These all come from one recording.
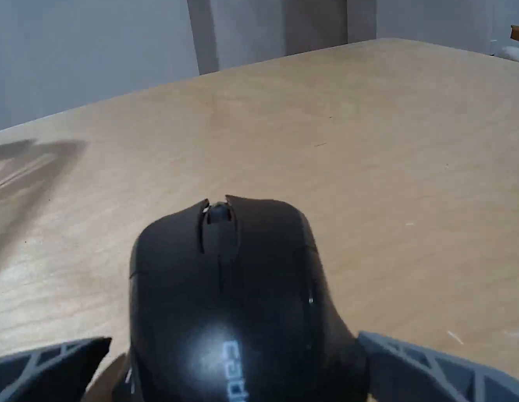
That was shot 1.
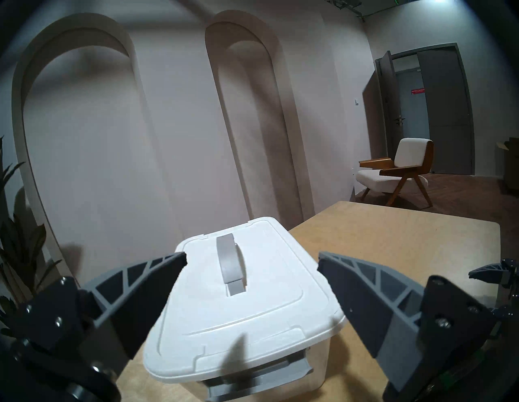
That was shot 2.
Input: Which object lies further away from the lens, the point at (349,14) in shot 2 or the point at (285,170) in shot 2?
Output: The point at (349,14) in shot 2.
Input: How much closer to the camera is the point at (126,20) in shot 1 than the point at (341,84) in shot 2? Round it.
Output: 65 in.
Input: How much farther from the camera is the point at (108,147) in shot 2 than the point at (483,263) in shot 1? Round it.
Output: 40 in.
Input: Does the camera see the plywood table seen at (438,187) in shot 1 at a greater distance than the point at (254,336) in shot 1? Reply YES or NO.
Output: YES.
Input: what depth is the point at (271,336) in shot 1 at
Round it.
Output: Approx. 3 in.
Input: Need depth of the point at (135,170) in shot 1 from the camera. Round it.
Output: Approx. 10 in.
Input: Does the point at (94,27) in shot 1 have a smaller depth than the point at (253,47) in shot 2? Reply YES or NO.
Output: YES.
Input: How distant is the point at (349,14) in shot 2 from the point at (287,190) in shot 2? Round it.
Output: Approx. 146 in.
